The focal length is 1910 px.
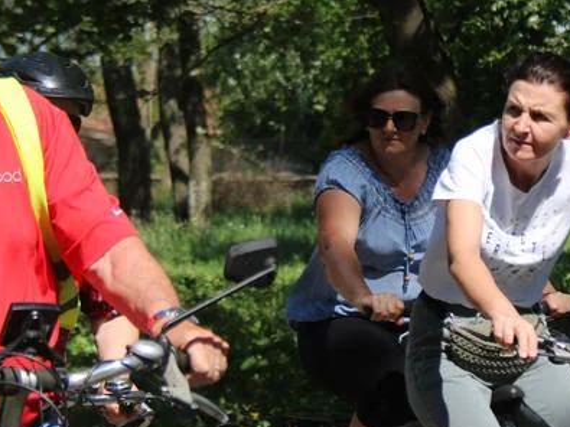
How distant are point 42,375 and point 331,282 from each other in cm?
300

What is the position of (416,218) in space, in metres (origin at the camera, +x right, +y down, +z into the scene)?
(0.46, 0.02, 6.68)

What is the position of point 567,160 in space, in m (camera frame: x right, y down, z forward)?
(0.80, -0.15, 5.37)

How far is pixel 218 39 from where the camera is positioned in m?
17.9

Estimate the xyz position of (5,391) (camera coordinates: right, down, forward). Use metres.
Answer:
(-0.50, 0.32, 3.47)

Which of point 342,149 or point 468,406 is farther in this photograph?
point 342,149

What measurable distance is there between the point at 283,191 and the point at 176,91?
141ft

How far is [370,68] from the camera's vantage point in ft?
133

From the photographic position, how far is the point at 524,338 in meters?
4.58

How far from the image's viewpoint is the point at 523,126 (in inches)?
206

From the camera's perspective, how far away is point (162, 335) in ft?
11.8

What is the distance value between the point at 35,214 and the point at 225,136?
76201 millimetres

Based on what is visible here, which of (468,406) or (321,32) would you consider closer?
(468,406)

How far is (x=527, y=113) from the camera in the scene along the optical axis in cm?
523

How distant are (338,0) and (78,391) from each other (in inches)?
786

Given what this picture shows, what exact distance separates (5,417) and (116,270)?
1.43ft

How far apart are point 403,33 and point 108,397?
960cm

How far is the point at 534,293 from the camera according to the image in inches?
217

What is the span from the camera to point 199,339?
3.59 meters

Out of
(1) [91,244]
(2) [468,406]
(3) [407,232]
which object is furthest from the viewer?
(3) [407,232]

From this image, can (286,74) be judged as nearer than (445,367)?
No

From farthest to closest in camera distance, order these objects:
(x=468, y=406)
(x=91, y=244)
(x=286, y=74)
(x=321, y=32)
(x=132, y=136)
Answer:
(x=286, y=74), (x=132, y=136), (x=321, y=32), (x=468, y=406), (x=91, y=244)

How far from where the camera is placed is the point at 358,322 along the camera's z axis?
647 centimetres
